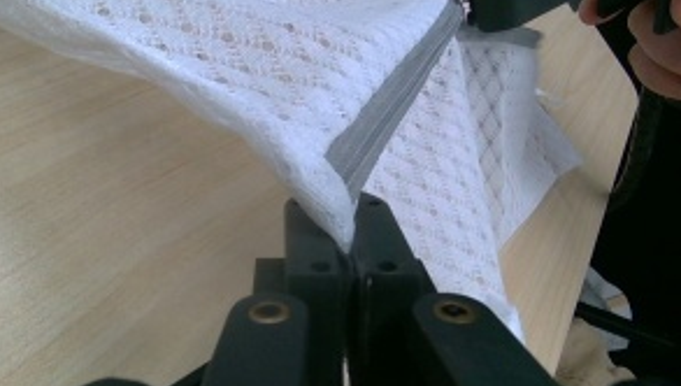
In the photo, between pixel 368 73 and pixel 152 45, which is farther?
pixel 368 73

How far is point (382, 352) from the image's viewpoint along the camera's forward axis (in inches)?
3.11

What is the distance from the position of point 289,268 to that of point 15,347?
72mm

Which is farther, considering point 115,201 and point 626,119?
point 626,119

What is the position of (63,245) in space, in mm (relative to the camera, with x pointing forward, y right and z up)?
(118, -69, -13)

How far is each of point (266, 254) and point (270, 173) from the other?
0.030 m

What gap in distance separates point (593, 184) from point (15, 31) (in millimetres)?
354

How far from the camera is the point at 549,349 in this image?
250 millimetres

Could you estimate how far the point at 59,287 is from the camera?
0.373 ft

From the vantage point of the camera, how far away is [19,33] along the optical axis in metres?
0.120

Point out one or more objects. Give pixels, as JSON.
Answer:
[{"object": "zipper tape", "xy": [396, 105]}]

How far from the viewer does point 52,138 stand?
0.410 ft

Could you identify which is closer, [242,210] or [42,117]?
[42,117]

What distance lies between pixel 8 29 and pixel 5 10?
3.2 centimetres

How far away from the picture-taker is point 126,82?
0.478ft

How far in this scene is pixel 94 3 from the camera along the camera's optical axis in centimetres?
9.9

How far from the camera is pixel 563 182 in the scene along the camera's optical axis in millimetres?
330

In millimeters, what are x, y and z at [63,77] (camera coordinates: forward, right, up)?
(133, -77, 32)
